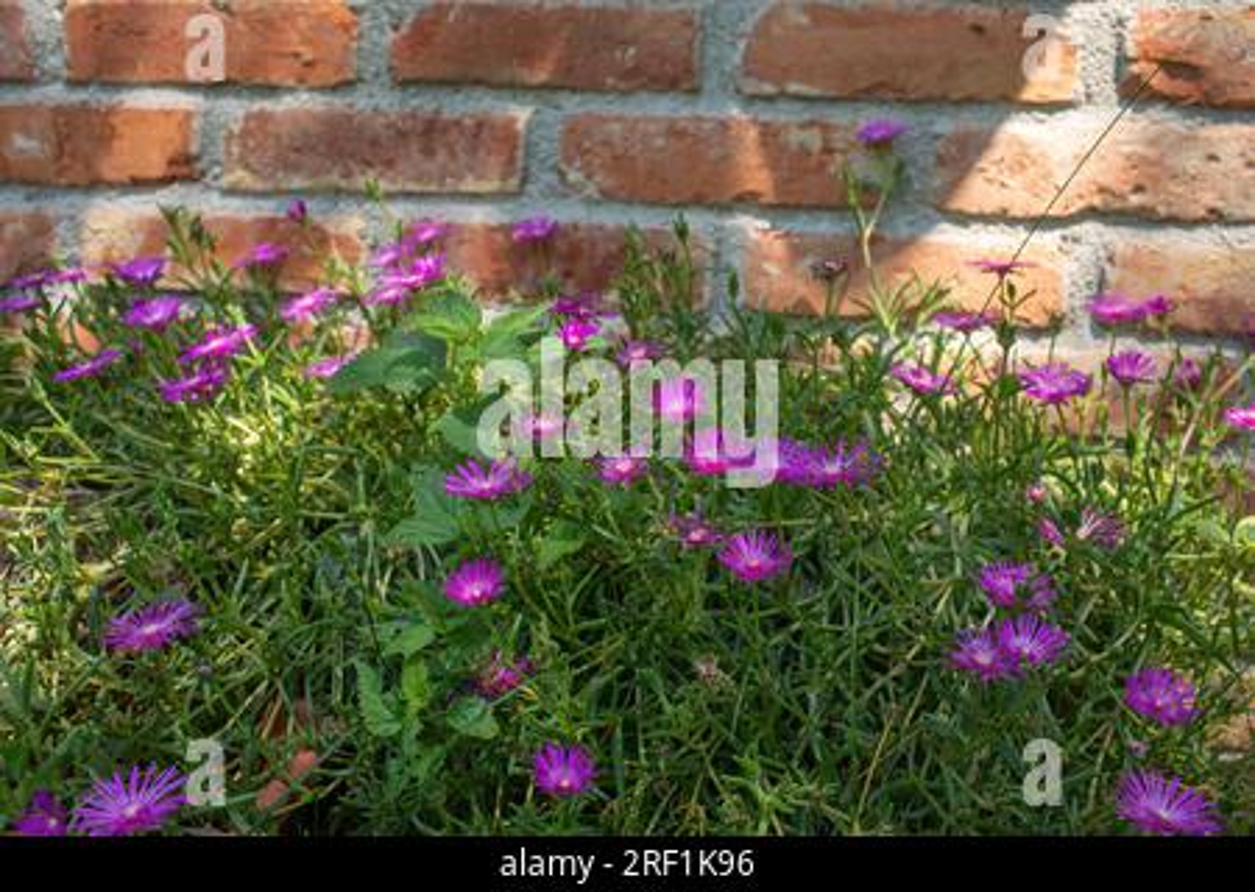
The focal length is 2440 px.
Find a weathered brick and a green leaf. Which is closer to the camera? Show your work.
Weathered brick: at (893, 268), depth ≈ 141.7 cm
Green leaf: at (375, 703), depth ≈ 114.7 cm
Comparison: 114.7 < 141.7
Closer: green leaf
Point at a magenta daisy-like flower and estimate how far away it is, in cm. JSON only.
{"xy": [132, 804], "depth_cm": 109.2}
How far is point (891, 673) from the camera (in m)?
1.171
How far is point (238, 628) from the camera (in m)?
1.219
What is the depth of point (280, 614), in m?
1.243
